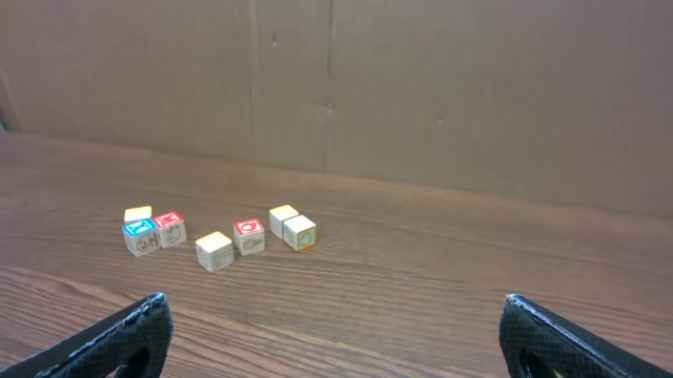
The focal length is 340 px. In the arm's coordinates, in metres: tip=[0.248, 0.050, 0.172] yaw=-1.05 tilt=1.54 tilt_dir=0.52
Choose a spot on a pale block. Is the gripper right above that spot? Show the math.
Pale block: pixel (213, 245)
Going straight down, the gripper lands: below the picture
Error right in the picture ≈ -0.130 m
Error up in the picture ≈ 0.243 m
Picture right, in the arm's axes = (cos(yaw), sin(yaw)) = (cos(-1.05), sin(-1.05)) = (0.498, -0.867)
Picture up, in the arm's axes = (-sin(yaw), cos(yaw)) = (0.867, 0.498)
Move = error right × picture right + error up × picture up = -0.130 × (0.498, -0.867) + 0.243 × (0.867, 0.498) = (0.146, 0.234) m
Target = tip + move = (0.248, 0.050) + (0.146, 0.234) = (0.394, 0.284) m
Distance to move = √(0.146² + 0.234²) = 0.276 m
Lined up (within 0.02 m)? 0.276 ≥ 0.02, so no
